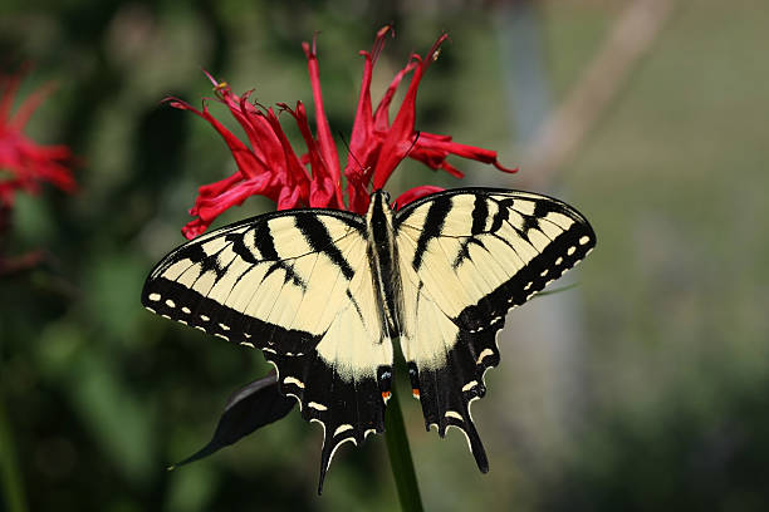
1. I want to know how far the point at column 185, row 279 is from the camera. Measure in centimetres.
28.9 cm.
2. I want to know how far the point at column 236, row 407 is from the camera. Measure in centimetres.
27.6 cm.
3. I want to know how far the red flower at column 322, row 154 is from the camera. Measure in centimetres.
31.5 cm.
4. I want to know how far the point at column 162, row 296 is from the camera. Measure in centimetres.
28.8 cm.
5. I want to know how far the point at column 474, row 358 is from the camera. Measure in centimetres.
29.8 cm.
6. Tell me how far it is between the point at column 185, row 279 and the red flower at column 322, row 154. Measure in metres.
Looks like 0.047 m.
